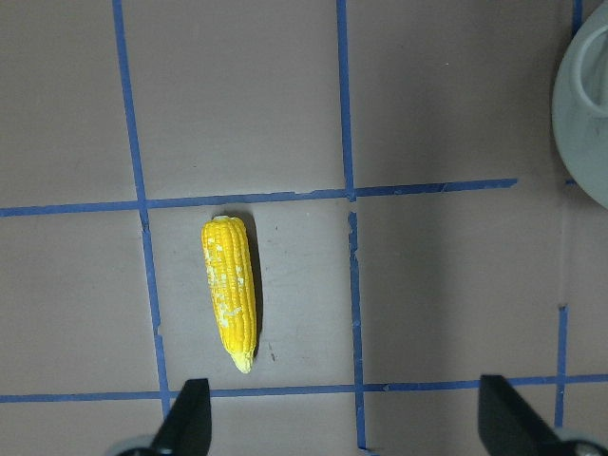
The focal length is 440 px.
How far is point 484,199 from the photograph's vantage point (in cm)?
48.9

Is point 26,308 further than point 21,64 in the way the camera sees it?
Yes

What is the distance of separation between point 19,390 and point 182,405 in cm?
55.9

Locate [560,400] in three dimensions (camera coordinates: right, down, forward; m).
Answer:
(0.305, 0.205, 0.527)

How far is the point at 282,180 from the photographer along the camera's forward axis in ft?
1.622

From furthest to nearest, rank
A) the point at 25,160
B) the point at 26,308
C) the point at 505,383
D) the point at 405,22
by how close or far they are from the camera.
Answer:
the point at 26,308 → the point at 25,160 → the point at 405,22 → the point at 505,383

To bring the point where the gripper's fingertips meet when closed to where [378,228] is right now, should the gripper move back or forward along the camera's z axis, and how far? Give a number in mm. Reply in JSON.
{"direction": "forward", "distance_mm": 339}

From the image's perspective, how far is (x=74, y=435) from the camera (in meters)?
0.562

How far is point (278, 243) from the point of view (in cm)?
50.8

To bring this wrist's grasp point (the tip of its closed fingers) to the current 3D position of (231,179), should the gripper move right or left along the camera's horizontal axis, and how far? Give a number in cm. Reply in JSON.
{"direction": "left", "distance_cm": 9.7}

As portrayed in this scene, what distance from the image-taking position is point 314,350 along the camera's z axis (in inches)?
20.82

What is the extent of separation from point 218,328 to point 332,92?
0.303 metres

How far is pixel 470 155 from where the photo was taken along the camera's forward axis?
0.481 meters

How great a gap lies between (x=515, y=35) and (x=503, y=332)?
32.9cm

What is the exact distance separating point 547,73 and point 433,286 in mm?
258

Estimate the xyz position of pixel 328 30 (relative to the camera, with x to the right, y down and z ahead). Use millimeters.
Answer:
(23, -210, 464)

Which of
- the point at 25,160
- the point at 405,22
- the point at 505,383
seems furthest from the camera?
the point at 25,160

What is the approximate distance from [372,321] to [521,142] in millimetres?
258

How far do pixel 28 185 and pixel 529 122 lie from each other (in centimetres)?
56.5

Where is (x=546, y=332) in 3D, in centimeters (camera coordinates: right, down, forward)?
(28.0, 12.0, 51.3)

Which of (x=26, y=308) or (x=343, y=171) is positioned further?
(x=26, y=308)

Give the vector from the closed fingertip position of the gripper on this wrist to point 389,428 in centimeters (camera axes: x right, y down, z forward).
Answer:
(8.9, 18.8, 38.2)

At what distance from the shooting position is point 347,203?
0.496 metres

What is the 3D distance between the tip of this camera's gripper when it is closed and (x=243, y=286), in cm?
32.5

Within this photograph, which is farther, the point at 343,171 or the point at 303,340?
the point at 303,340

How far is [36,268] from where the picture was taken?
524 mm

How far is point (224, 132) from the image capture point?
1.600ft
